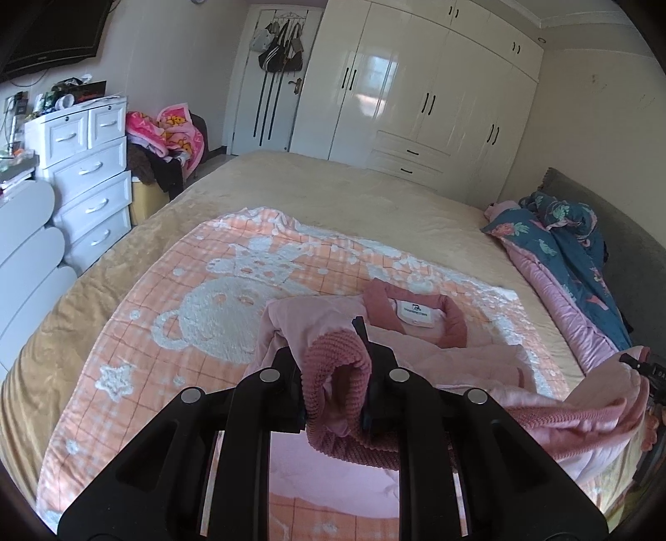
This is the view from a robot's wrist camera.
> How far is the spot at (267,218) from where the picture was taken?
61 cm
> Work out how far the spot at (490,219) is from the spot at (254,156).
143 cm
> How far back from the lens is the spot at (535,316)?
67 cm
